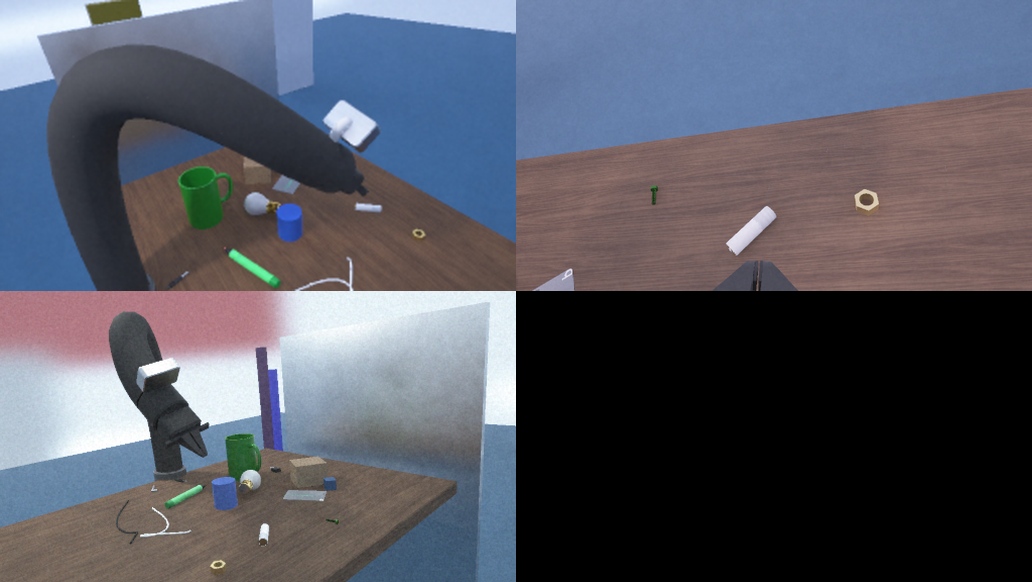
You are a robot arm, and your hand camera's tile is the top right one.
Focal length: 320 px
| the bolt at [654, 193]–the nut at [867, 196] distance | 0.22 m |
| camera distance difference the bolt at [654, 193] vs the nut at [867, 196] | 0.05 m |
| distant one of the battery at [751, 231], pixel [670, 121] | pixel [670, 121] |
